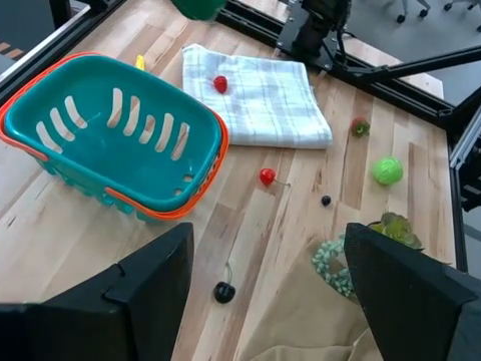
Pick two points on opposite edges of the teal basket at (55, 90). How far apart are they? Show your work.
Actual size ≈ 24.4 cm
Edge pixels: (27, 83), (210, 185)
Size in pixels = √((210 − 27)² + (185 − 83)²) = 210 px
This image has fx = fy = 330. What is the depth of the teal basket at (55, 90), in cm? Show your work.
Depth = focal length × actual size / size in pixels = 330 × 24.4 / 210 = 38.3 cm
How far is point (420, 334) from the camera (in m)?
0.070
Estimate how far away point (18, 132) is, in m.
0.333
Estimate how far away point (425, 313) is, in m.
0.068
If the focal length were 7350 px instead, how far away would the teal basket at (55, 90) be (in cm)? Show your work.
Depth = focal length × actual size / size in pixels = 7350 × 24.4 / 210 = 854.0 cm
